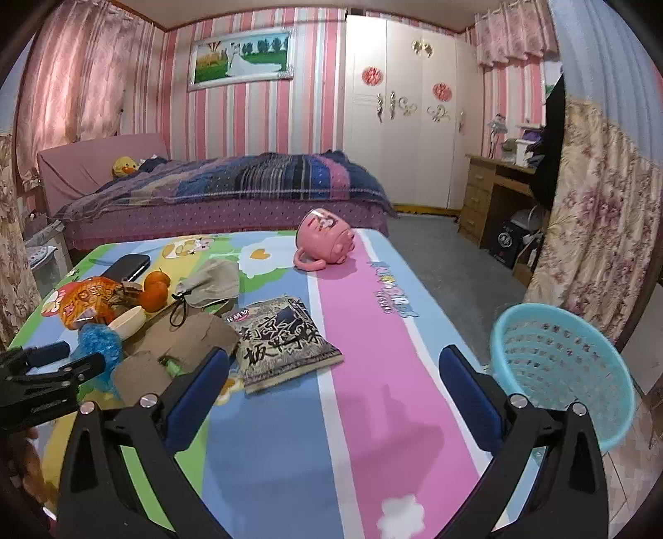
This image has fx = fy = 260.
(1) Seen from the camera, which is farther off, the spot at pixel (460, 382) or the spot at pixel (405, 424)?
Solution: the spot at pixel (405, 424)
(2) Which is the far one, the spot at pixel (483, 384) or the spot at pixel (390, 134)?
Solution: the spot at pixel (390, 134)
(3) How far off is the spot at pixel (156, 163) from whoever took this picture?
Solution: 6.7 ft
